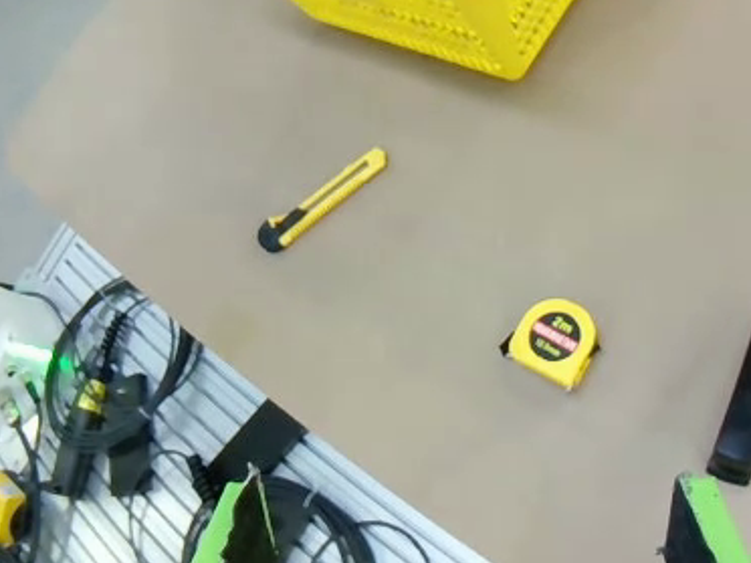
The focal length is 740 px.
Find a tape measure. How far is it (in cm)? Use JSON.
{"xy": [556, 340], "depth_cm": 53.4}
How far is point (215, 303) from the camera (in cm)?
68.0
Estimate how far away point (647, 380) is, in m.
0.524
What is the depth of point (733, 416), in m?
0.455
